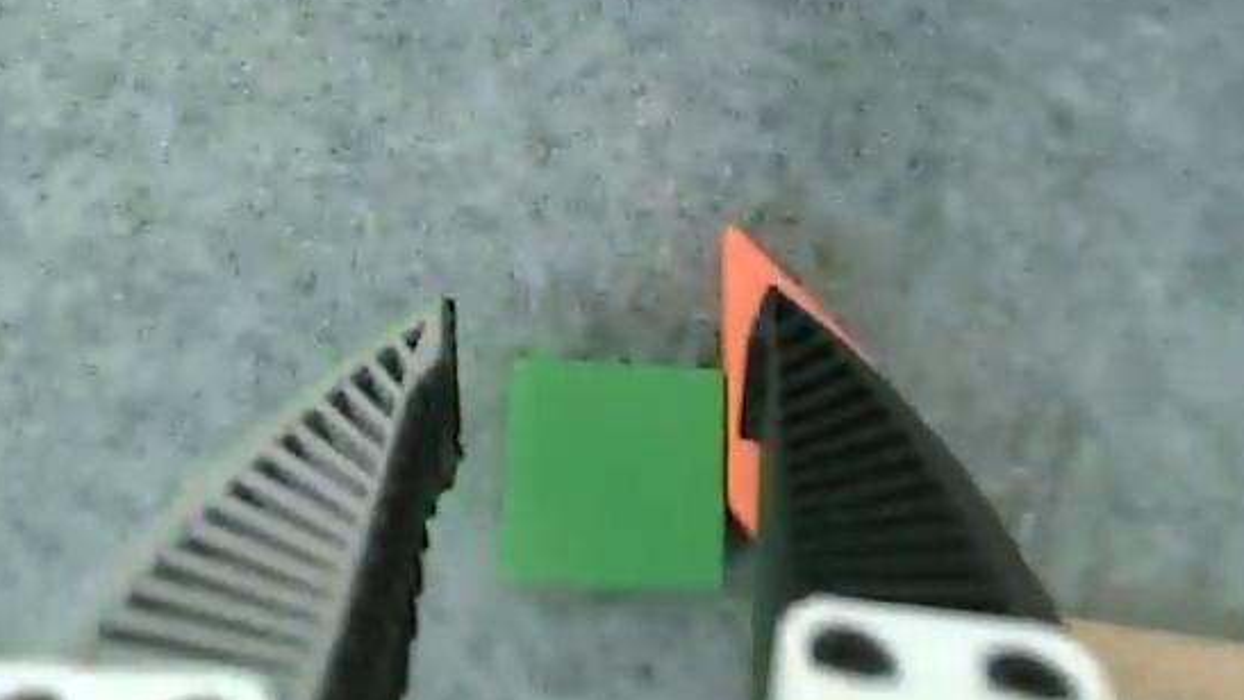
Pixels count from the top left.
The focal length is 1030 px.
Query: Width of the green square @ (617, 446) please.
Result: I'd say 3.4 cm.
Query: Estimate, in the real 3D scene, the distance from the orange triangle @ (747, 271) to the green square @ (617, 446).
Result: Around 3.7 cm.
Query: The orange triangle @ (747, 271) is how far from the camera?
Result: Around 17.7 cm.
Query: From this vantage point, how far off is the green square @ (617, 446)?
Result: Estimated at 16.5 cm.
